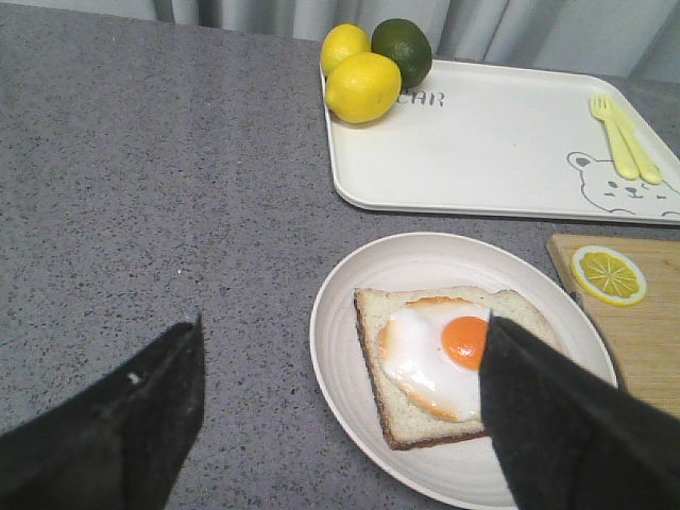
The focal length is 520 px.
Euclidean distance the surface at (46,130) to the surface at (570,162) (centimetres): 51
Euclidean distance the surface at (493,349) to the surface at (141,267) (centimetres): 32
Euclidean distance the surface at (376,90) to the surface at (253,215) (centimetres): 18
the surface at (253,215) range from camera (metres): 0.42
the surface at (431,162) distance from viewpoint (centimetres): 51
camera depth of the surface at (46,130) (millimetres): 458
